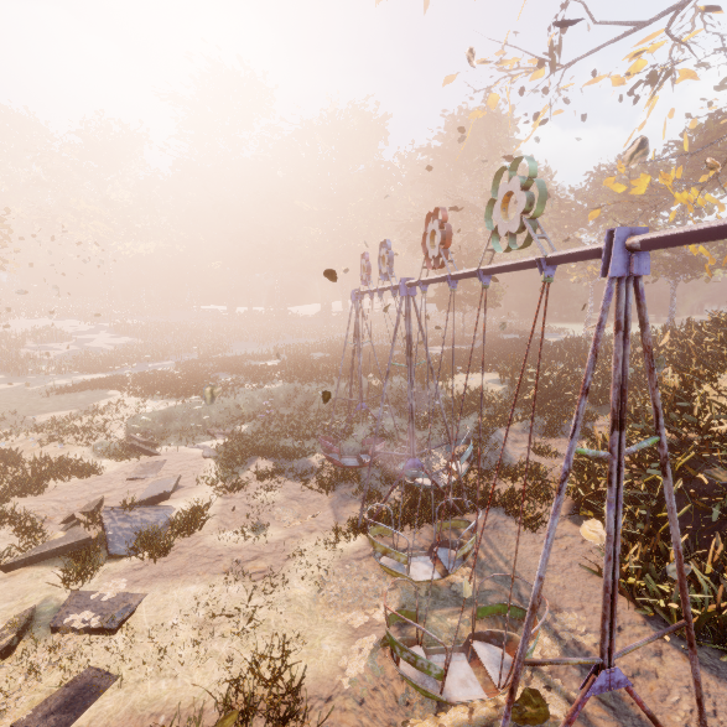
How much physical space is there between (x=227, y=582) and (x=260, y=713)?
9.92 ft

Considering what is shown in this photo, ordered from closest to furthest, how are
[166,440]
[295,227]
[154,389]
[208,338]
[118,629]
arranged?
[118,629] < [166,440] < [154,389] < [208,338] < [295,227]

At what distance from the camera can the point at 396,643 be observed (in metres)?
5.43

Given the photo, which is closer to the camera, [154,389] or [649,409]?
[649,409]

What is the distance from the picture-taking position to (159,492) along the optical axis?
12.6 meters

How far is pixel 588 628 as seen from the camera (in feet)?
22.9

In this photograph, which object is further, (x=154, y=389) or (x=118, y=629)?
(x=154, y=389)

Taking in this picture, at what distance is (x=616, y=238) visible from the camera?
11.5 ft

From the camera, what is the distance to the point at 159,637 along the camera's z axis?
23.0 ft

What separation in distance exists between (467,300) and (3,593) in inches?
1371

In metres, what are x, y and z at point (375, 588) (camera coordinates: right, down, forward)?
(0.24, 4.71, 8.31)

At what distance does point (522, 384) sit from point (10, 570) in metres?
20.4

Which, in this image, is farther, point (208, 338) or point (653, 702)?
point (208, 338)

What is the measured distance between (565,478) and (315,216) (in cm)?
6152

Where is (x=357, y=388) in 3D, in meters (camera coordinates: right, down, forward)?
(-0.41, 1.47, 23.53)

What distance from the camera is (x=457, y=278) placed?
6.75 metres

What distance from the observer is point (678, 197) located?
16.5m

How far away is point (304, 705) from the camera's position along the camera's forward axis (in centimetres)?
575

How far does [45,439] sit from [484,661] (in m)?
19.8

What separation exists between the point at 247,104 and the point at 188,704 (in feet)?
241

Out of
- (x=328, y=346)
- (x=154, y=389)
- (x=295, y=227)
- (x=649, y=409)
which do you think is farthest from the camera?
(x=295, y=227)

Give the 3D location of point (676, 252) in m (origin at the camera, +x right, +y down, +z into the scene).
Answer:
(27.06, -9.66, 34.99)

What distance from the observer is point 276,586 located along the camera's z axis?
8199 millimetres
